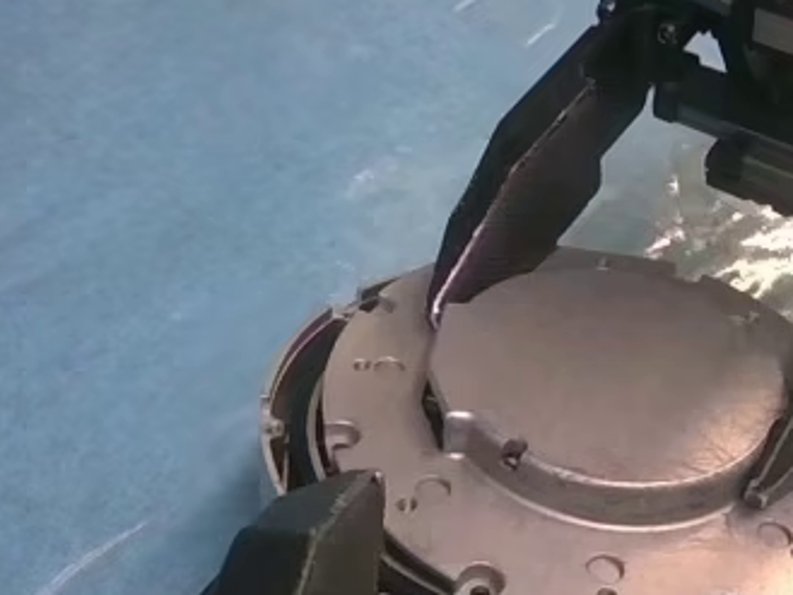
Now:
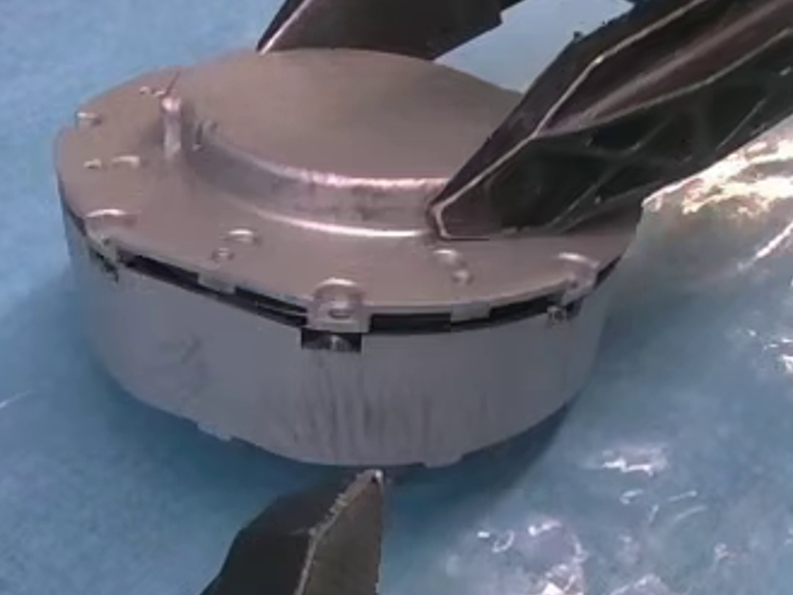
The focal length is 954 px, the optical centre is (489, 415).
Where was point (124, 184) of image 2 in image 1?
moved
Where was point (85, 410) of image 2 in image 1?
[201, 543]
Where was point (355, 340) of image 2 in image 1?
moved
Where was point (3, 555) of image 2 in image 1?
out of view
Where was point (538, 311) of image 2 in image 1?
moved
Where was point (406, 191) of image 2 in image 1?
moved
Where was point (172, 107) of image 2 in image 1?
moved
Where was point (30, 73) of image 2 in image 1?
[123, 191]
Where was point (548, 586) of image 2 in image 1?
out of view
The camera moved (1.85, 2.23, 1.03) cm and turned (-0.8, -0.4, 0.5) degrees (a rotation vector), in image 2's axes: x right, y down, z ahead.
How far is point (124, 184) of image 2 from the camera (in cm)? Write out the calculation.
Match in image 1: it moved, so can't triangulate
Estimated depth ≈ 13.3 cm
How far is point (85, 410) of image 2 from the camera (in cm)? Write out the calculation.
Match in image 1: (201, 543)
Lens distortion: small
Corrected for the turn = (201, 543) rotated by (0.8, 0.4, -0.5) degrees = (210, 532)
Parallax in x = 210 - 85 = 125 px
Pixels from centre = 210 - 489 = -279 px
Depth = (focal length · move right - pixels from centre · move ahead) / parallax = (954 · 1.85 - (-279) · 1.03) / 125 = (1764.9 - (-287.37)) / 125 = 2052.27 / 125 = 16.4 cm
